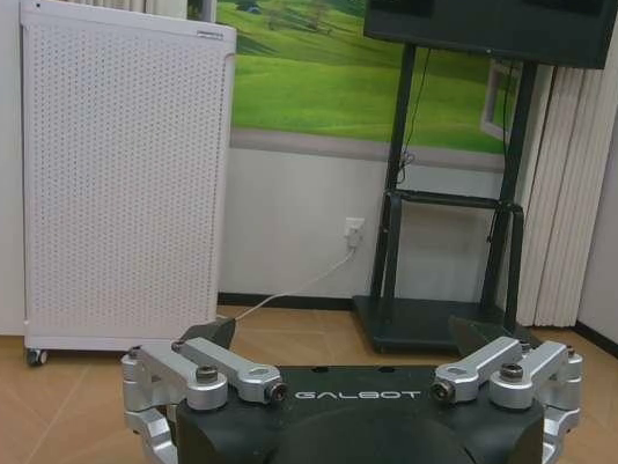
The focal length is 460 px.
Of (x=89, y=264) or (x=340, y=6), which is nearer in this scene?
(x=89, y=264)

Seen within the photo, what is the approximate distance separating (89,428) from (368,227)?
4.170 feet

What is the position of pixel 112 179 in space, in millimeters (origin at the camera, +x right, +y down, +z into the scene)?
(-557, -149, 1300)

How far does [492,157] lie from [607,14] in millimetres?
668

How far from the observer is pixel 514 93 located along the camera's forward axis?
192.9 cm

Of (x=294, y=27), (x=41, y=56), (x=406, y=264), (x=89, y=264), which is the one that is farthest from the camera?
(x=406, y=264)

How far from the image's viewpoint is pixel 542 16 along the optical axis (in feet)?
5.33

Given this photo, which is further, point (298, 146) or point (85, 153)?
point (298, 146)

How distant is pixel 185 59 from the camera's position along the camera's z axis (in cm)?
125.0

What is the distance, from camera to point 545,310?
2032 millimetres

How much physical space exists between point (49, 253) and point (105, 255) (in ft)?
0.51

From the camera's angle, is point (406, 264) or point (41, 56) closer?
point (41, 56)

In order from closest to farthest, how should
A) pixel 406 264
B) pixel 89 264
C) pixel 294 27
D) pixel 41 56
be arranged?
pixel 41 56 < pixel 89 264 < pixel 294 27 < pixel 406 264

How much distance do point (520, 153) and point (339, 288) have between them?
0.96 metres

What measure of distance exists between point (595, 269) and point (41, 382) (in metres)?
2.17

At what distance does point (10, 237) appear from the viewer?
1.34 metres

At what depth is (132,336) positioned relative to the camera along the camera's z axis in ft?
4.63

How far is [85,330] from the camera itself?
1.39 metres

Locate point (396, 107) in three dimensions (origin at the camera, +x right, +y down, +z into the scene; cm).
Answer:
(34.7, -49.7, 178.2)

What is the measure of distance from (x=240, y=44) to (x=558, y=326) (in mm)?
1891

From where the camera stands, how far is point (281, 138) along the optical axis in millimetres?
1852

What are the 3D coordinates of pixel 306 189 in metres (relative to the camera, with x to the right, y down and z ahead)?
(-0.011, -0.182, 1.915)

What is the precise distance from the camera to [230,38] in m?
1.23
